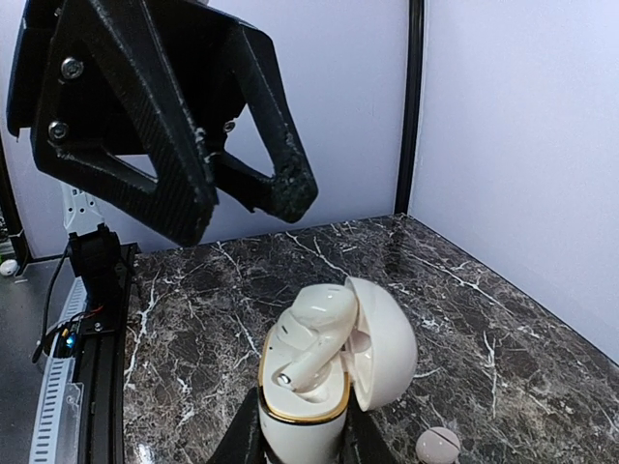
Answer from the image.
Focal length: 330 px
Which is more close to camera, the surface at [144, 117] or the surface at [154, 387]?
surface at [144, 117]

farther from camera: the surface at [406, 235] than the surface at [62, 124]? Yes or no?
yes

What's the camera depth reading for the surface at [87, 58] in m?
0.070

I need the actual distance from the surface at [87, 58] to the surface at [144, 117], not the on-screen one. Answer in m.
0.034

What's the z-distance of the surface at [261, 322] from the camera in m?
0.494

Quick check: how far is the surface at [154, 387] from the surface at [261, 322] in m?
0.191

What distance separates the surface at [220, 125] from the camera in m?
0.132

